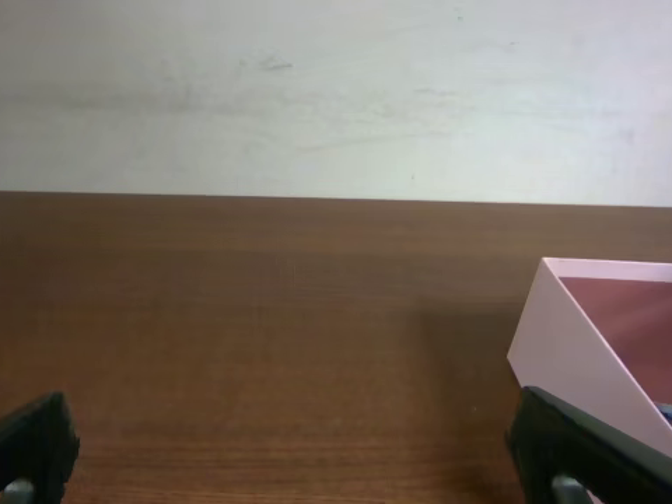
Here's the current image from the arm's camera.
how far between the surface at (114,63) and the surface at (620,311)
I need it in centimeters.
Approx. 57 cm

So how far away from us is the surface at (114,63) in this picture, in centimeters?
Approx. 52 cm

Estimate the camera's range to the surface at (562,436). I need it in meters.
Approx. 0.08 m

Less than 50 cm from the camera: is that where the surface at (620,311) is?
Yes

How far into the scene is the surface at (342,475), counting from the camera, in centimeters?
Approx. 27 cm

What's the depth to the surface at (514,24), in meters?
Approx. 0.53 m

